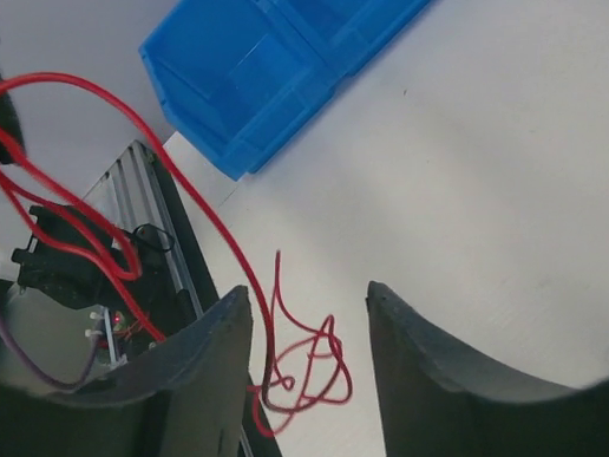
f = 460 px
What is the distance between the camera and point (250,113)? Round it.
Point (250,113) lies at roughly 23 in from the camera.
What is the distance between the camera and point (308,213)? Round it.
Point (308,213) lies at roughly 18 in from the camera.
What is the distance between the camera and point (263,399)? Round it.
Point (263,399) lies at roughly 15 in from the camera.
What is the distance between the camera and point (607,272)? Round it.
Point (607,272) lies at roughly 11 in from the camera.
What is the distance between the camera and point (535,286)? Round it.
Point (535,286) lies at roughly 12 in from the camera.
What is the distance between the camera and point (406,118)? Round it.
Point (406,118) lies at roughly 17 in from the camera.
